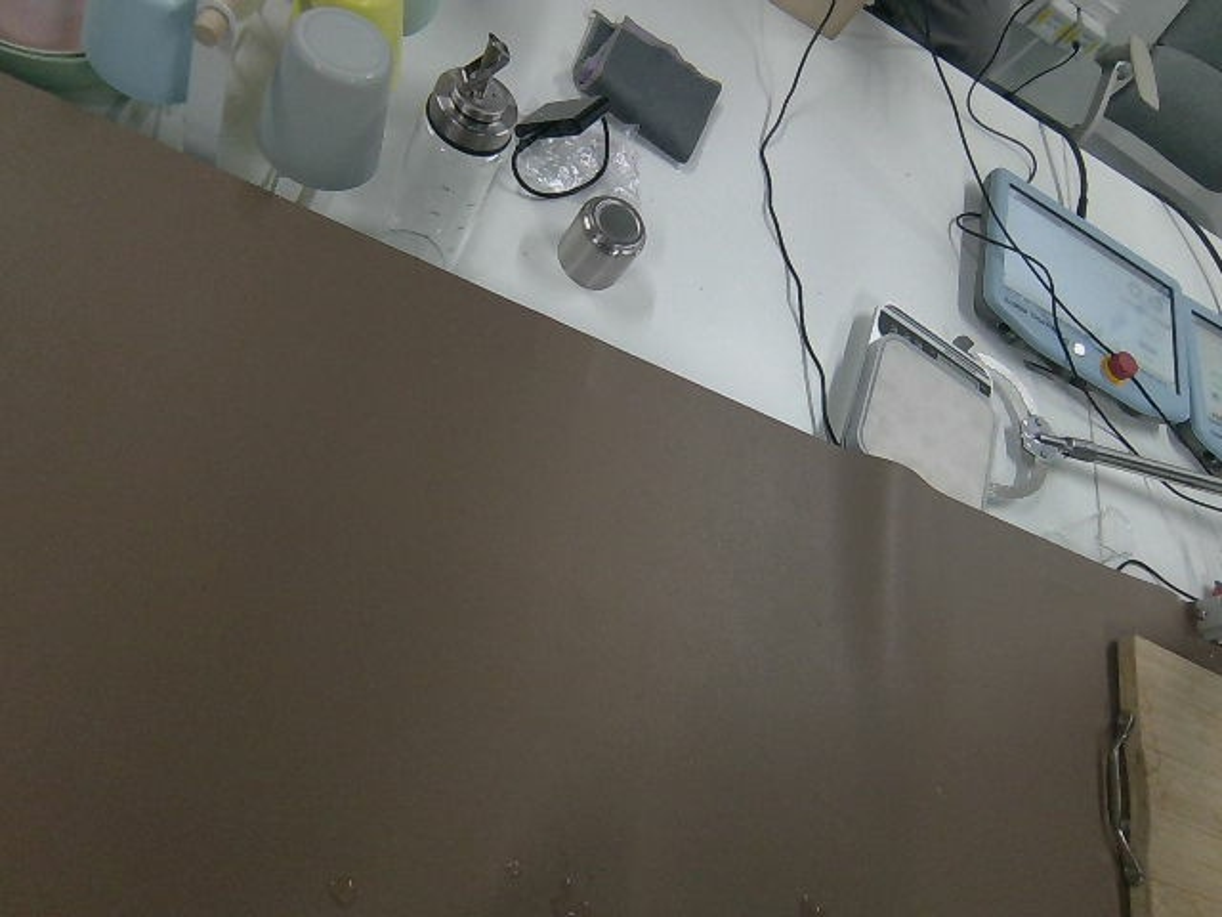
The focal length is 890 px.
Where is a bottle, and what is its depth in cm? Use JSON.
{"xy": [461, 144], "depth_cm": 51.0}
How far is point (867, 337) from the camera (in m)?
0.81
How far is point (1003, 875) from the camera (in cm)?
55.0
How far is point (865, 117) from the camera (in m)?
0.97
